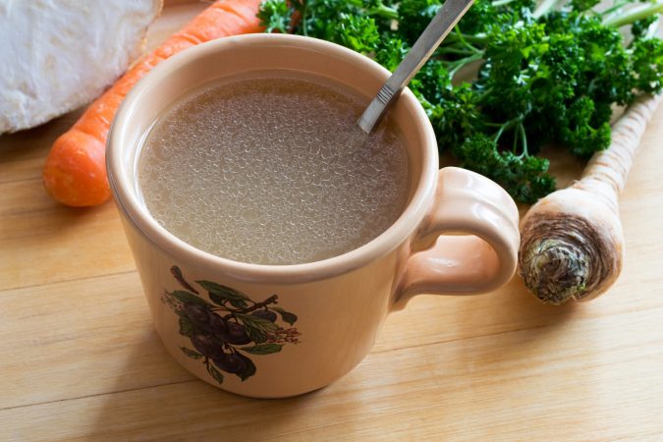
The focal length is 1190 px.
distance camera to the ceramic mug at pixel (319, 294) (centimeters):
31
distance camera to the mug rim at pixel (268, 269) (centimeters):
30
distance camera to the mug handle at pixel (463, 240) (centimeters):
35
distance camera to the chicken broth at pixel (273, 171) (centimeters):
33
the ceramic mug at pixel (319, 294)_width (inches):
4
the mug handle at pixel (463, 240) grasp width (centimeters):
3
